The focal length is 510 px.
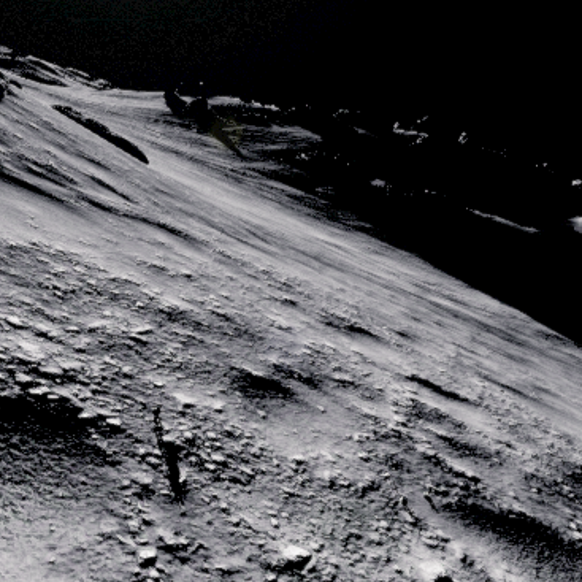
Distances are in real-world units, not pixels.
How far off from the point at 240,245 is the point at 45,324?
512 cm

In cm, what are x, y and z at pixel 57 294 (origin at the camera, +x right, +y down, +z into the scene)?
(-111, 1, 235)

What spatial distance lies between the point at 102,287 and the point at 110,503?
1.52 meters

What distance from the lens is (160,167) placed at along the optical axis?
17811mm

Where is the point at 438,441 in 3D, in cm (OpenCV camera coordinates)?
(85, 86, 320)

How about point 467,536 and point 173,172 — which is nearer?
point 467,536

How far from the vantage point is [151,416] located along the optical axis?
1870 mm

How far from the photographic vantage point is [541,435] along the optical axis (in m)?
4.71

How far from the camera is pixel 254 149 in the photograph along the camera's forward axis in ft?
145

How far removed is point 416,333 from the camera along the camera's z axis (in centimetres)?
724

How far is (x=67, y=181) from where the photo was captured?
4.93 m

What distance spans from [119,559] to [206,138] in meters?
45.2

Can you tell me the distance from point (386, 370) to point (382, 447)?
158cm

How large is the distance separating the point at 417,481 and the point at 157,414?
1.31m

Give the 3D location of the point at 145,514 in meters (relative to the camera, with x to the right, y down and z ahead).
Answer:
(-0.40, 0.59, 1.44)

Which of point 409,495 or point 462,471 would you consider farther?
point 462,471

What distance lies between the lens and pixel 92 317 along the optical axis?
2321mm

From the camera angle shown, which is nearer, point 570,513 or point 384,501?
point 384,501

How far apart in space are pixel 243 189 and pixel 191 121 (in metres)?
28.0

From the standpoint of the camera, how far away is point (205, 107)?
5594cm

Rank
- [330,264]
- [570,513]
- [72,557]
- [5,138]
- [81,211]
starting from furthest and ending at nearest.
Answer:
[330,264] → [5,138] → [81,211] → [570,513] → [72,557]

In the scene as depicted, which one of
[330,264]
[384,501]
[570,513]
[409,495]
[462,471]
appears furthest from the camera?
[330,264]

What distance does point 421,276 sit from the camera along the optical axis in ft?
79.3
